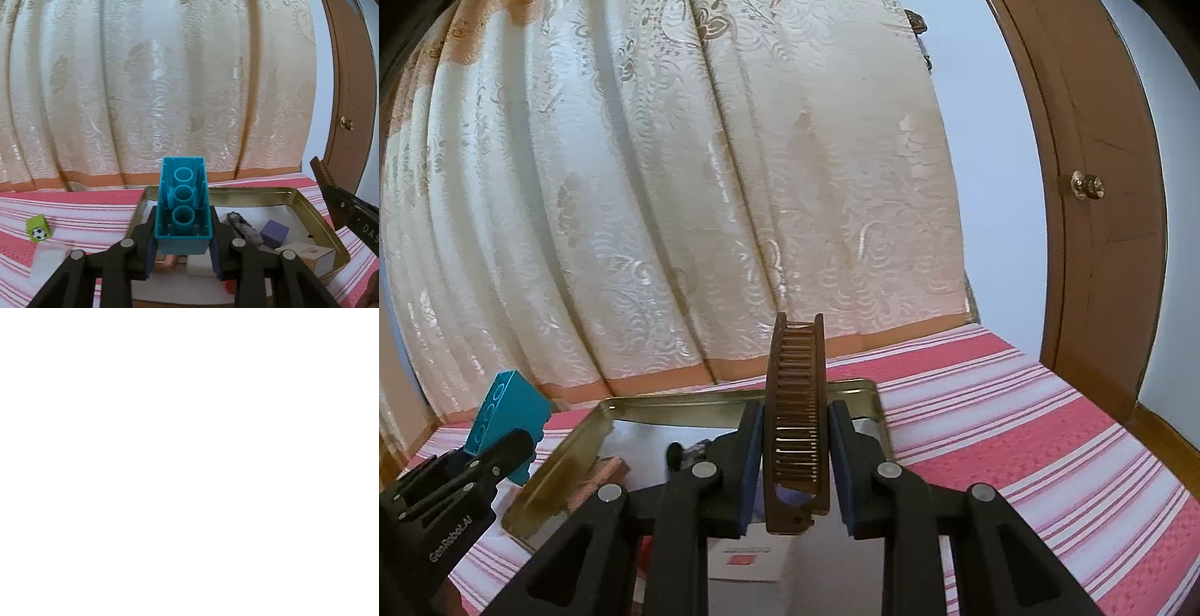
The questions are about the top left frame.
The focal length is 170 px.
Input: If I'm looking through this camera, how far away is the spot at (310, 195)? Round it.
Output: roughly 35 cm
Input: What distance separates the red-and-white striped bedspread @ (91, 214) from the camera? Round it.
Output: roughly 26 cm
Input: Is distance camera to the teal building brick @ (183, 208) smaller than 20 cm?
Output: yep
